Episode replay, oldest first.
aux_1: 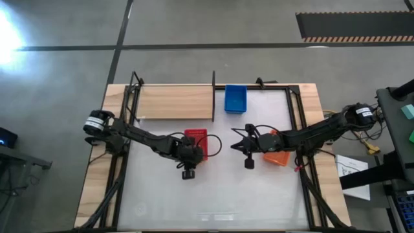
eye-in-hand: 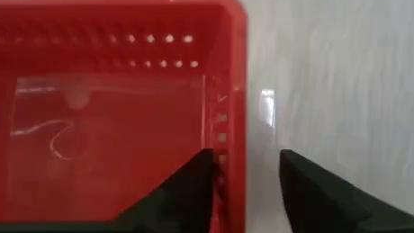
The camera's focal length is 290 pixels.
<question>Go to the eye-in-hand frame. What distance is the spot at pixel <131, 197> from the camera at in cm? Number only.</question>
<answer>14.5</answer>
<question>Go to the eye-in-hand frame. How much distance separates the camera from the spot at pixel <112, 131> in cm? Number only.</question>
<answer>14.5</answer>
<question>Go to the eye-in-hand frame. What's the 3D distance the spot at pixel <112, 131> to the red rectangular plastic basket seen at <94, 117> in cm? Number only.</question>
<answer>1.1</answer>
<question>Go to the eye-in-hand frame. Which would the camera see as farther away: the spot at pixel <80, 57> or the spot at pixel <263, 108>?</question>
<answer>spot at pixel <263, 108></answer>
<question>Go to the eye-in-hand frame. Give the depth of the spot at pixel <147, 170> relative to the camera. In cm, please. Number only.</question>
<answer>14.4</answer>
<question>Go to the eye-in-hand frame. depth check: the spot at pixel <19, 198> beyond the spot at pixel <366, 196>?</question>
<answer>Yep</answer>
